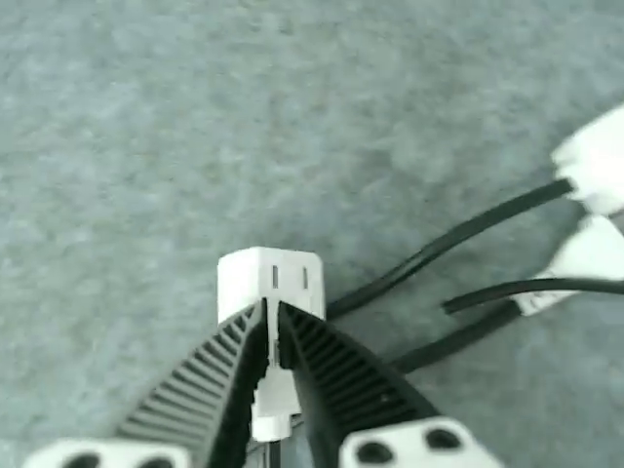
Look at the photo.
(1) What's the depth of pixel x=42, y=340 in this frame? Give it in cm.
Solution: 18.0 centimeters
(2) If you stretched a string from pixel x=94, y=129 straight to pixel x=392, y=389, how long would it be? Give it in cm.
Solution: 17.0 centimeters
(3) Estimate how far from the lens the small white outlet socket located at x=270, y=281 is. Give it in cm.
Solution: 15.0 centimeters
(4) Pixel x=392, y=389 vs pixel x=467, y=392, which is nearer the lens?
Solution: Pixel x=392, y=389
